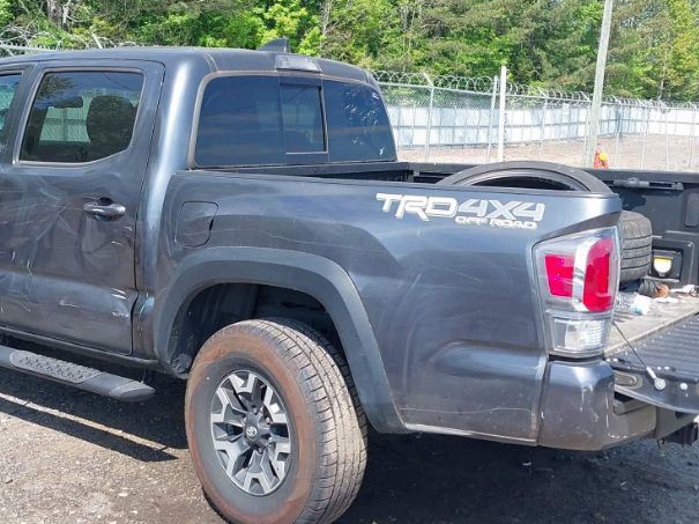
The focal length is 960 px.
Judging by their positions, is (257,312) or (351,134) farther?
(351,134)

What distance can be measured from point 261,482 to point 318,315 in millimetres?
729

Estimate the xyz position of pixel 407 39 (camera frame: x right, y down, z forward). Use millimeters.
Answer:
(2662, -10295, 44710)

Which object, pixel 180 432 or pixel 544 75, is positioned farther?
pixel 544 75

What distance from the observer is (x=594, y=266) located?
328cm

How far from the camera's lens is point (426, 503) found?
4.46 m

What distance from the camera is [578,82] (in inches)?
2222

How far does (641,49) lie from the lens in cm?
6923

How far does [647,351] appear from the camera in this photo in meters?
3.72

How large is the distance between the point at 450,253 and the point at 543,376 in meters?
0.52

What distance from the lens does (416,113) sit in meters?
32.0

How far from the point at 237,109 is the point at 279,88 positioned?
0.36 metres

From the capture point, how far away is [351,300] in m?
3.60

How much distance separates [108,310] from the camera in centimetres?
436

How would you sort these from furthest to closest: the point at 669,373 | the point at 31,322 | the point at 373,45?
the point at 373,45
the point at 31,322
the point at 669,373

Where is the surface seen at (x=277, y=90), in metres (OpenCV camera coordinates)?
(-0.36, -0.87, 4.86)

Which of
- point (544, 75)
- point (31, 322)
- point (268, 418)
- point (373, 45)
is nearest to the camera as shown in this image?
point (268, 418)

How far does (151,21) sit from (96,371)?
27.0 meters

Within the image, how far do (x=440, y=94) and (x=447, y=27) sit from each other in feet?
35.1

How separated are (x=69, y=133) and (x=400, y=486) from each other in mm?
2339

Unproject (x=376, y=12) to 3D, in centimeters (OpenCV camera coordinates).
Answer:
(110, -1047, 4034)

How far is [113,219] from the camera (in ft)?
14.1

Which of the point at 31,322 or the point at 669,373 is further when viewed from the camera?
the point at 31,322
